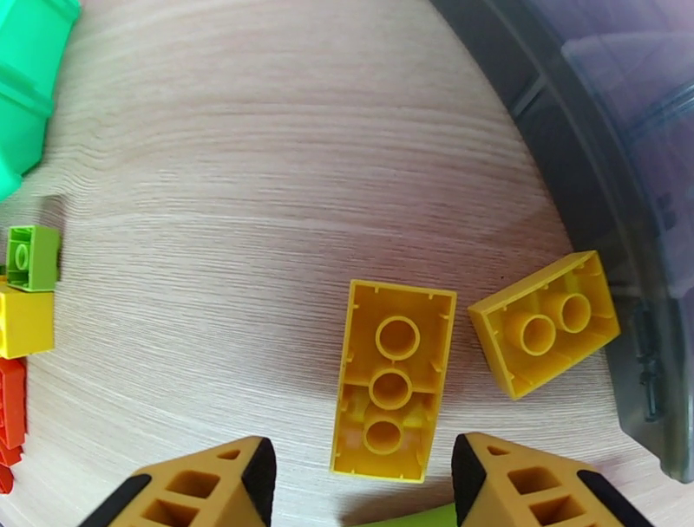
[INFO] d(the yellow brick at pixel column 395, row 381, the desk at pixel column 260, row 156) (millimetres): 95
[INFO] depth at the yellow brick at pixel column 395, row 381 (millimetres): 110
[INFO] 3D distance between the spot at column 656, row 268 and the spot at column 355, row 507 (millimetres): 139
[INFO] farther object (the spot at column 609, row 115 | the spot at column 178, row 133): spot at column 178, row 133
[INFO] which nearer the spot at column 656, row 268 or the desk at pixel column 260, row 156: spot at column 656, row 268
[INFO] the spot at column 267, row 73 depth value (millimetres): 133
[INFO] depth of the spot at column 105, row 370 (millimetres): 136
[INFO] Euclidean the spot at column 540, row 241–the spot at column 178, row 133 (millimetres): 156
